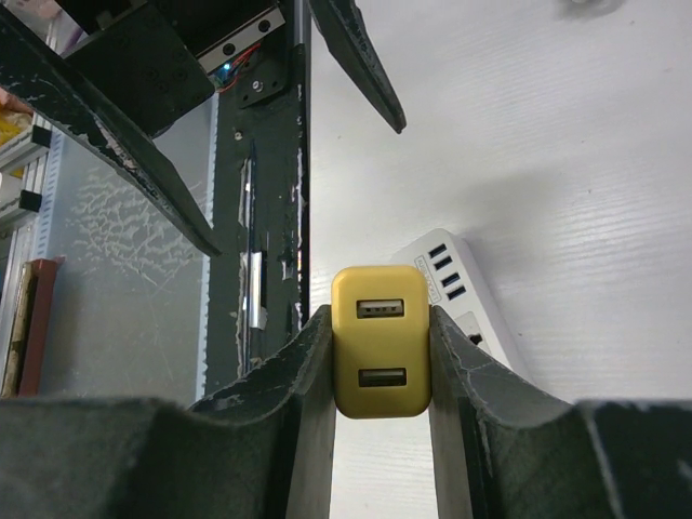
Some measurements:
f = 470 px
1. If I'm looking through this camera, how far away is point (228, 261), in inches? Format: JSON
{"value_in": 18}
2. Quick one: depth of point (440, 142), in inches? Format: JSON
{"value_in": 14}
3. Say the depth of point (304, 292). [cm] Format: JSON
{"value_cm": 40}
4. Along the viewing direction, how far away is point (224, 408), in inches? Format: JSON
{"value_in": 3}
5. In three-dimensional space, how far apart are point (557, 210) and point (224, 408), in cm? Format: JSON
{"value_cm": 27}
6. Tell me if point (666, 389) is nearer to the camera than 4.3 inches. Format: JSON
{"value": false}
